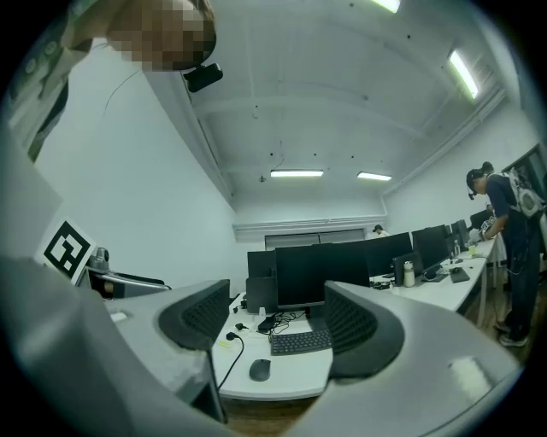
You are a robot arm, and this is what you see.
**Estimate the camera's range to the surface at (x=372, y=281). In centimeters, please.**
Roughly 103.7 cm.

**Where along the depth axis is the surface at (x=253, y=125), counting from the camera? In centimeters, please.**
Roughly 214.6 cm.

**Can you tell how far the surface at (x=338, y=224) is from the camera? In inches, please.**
Roughly 145.3 in.

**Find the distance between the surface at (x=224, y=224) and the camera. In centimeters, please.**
Roughly 279.4 cm.

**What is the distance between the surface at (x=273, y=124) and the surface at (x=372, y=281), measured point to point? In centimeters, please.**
Roughly 286.2 cm.

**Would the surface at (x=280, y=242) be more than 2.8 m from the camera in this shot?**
Yes.

